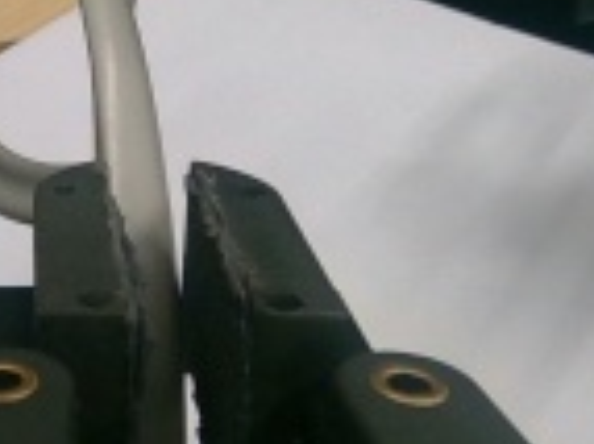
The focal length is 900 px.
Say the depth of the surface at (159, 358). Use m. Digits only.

0.094

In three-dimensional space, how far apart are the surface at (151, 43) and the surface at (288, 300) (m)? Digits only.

0.581

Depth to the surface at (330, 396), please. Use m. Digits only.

0.074

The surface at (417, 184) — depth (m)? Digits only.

0.569

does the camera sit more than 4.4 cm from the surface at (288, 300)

yes

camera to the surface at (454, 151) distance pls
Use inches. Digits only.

23.7

